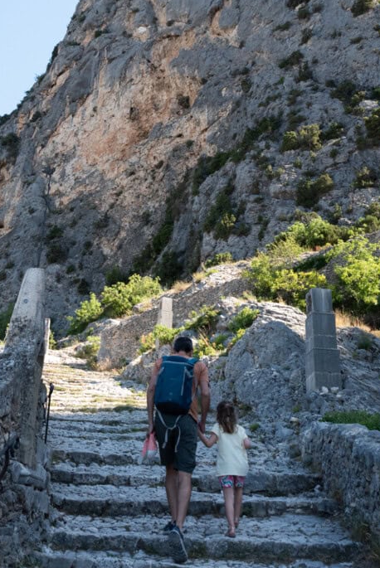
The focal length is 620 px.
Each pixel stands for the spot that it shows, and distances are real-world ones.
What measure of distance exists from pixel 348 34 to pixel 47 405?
99.1ft

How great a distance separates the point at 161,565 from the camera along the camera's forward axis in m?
4.78

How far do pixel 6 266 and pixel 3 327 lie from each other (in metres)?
9.23

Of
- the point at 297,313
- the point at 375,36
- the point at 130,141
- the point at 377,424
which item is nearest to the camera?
the point at 377,424

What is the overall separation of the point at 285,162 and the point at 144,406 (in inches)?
806

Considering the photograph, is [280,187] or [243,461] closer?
[243,461]

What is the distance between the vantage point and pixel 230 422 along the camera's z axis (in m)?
5.89

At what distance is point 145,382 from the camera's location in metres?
14.2

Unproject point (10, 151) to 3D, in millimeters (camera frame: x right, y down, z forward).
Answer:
(-13762, -10172, 46504)

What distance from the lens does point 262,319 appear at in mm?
11098

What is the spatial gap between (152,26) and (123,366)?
3039 centimetres

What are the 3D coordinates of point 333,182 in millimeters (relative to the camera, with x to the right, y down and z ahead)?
(6284, -4473, 27031)

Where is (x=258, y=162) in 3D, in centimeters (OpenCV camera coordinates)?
(333, -594, 2993)

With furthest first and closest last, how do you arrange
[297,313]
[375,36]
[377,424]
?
[375,36] > [297,313] > [377,424]

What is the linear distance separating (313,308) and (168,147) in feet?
98.5

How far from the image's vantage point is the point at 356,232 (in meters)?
21.2

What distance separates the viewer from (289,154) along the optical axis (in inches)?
1155

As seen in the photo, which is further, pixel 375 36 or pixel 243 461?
pixel 375 36

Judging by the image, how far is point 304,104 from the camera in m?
31.1

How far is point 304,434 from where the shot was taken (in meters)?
7.68

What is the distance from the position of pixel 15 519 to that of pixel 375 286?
31.1ft

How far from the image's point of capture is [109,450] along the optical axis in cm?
754
